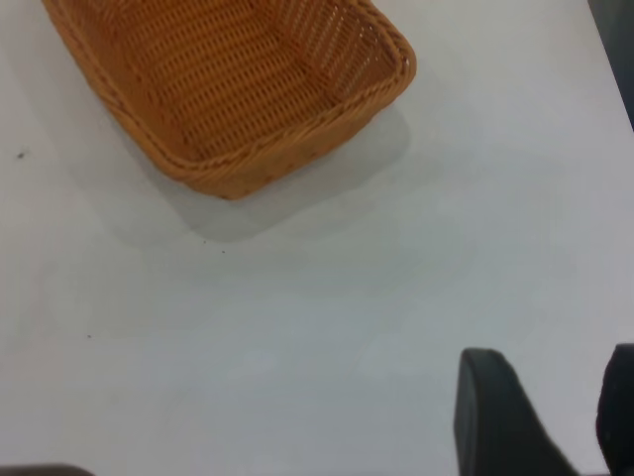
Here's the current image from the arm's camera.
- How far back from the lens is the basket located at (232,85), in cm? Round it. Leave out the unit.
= 51
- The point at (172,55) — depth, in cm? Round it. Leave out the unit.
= 52
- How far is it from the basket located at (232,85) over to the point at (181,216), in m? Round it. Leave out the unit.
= 0.12
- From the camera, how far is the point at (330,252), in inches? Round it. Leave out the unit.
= 18
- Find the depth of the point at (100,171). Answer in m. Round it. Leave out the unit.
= 0.48
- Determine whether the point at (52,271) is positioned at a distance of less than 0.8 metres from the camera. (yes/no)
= Yes
